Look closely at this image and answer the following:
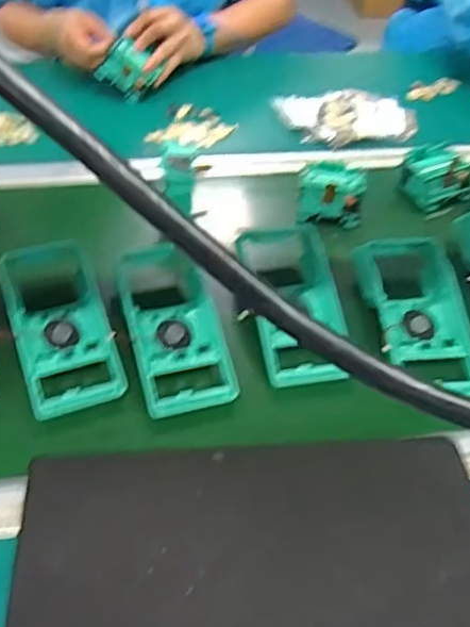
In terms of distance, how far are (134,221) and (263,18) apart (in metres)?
0.404

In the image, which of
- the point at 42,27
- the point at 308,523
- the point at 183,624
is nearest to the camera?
the point at 183,624

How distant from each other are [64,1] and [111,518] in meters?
0.851

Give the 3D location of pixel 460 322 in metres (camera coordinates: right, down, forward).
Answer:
(0.219, 0.008, 0.633)

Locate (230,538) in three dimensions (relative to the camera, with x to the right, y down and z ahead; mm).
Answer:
(-4, 159, 460)

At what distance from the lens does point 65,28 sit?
0.912 metres

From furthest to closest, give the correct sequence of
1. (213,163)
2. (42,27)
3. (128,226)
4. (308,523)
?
1. (128,226)
2. (42,27)
3. (213,163)
4. (308,523)

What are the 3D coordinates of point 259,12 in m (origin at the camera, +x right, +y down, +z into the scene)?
(0.041, -0.499, 1.043)

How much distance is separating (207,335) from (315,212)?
251mm

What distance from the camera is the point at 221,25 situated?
1.005 meters

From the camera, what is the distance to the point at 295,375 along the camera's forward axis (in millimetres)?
601

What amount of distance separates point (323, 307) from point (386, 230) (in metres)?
0.195

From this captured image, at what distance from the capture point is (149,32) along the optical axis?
0.896 m

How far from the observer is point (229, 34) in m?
1.024

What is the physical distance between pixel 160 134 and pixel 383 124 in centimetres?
31.8

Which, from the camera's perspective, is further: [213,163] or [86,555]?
[213,163]

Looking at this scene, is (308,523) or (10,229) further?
(10,229)

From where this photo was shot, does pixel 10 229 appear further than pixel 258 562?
Yes

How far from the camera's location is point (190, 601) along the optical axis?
431 mm

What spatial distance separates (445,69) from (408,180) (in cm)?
38.4

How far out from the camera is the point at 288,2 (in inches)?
42.58

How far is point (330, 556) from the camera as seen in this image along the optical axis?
460 mm

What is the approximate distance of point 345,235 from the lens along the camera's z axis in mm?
773
